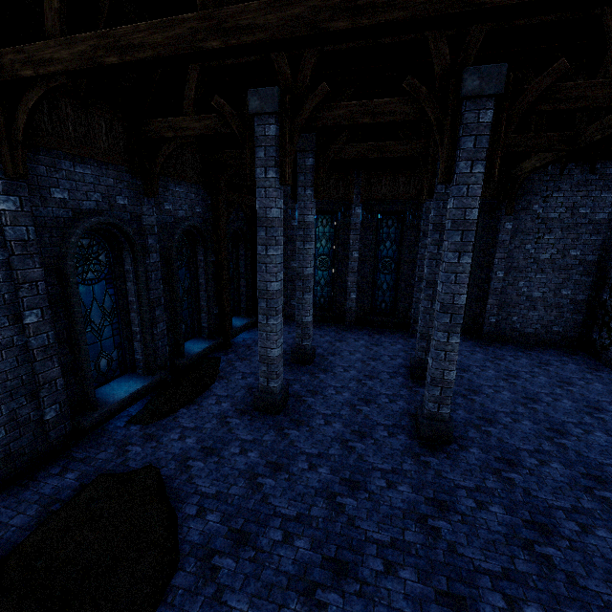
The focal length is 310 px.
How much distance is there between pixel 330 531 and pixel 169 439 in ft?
13.0

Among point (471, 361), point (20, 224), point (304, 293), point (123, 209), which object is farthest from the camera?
point (471, 361)

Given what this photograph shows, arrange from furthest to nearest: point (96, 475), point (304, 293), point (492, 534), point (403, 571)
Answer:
point (304, 293) > point (96, 475) > point (492, 534) > point (403, 571)

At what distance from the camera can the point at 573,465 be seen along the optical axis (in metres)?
6.24

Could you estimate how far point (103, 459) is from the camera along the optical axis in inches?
242

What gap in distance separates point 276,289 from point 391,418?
14.2 ft

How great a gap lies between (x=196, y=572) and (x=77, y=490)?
2.87 metres

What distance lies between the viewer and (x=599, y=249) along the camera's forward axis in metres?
11.6

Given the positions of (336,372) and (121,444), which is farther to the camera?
(336,372)

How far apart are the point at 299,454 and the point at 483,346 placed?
9913 mm

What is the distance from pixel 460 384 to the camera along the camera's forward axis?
9461mm

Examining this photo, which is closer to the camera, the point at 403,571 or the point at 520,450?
the point at 403,571

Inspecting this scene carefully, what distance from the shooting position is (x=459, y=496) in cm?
544

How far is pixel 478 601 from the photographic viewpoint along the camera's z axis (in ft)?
12.8

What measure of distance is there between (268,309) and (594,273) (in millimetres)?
12989

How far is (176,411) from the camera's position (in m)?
7.79

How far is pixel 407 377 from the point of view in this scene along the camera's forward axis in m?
9.89

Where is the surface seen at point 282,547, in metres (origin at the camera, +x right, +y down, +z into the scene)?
(-0.35, 3.56, 4.51)

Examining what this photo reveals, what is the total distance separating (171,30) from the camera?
3727 mm

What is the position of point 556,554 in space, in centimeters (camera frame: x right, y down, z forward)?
(367, 364, 449)

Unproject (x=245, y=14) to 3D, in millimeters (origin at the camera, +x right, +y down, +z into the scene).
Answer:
(-688, -3301, 3469)

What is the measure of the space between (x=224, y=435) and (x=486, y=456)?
18.6 ft

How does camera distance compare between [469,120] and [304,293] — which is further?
[304,293]
